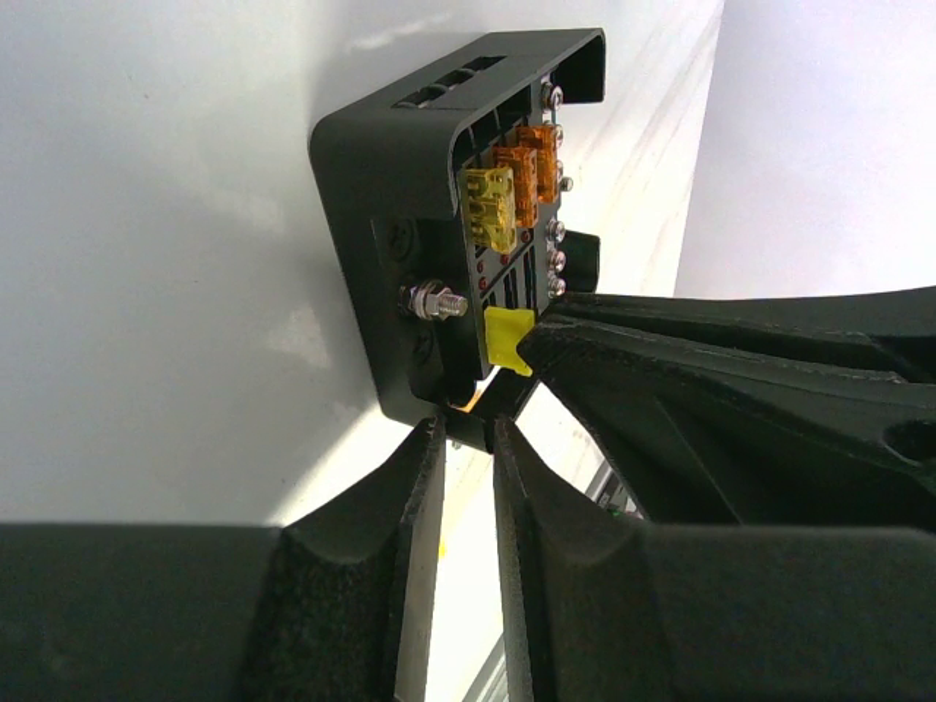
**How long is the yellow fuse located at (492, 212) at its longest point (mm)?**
18 mm

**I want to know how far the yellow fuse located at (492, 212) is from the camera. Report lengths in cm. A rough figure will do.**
12 cm

